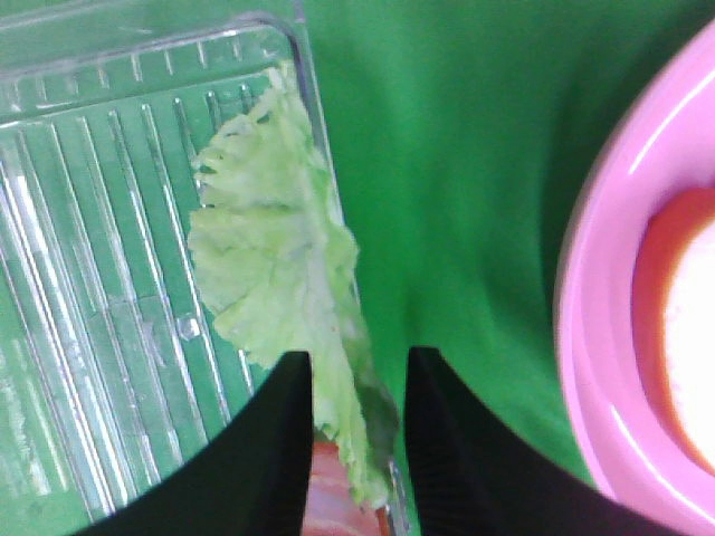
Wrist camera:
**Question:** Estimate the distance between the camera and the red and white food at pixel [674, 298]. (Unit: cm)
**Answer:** 15.6

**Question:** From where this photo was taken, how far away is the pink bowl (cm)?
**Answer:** 15.7

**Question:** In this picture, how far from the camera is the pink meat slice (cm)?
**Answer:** 19.9

